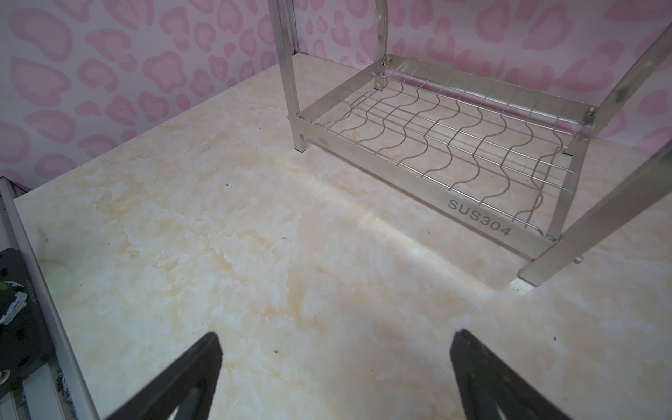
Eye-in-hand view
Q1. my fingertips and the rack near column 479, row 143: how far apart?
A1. about 44.5 cm

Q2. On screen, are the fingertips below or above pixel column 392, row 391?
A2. above

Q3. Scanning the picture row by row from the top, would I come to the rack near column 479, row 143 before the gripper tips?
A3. yes

